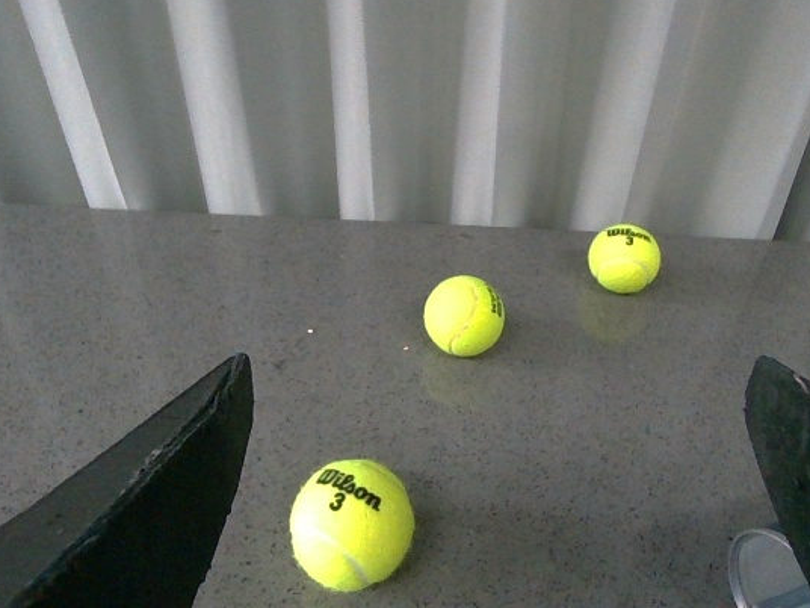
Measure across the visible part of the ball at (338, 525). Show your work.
True size ≈ 6.6 cm
Edges: (290, 525), (413, 525)
Apparent size = 413 − 290 = 123 px
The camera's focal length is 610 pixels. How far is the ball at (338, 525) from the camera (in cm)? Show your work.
Distance from the camera = focal length × true size / apparent size = 610 × 6.6 / 123 = 32.7 cm
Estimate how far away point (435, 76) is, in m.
0.64
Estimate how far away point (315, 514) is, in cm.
31.8
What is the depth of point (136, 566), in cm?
6.9
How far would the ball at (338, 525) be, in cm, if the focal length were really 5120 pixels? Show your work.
Distance from the camera = focal length × true size / apparent size = 5120 × 6.6 / 123 = 274.7 cm
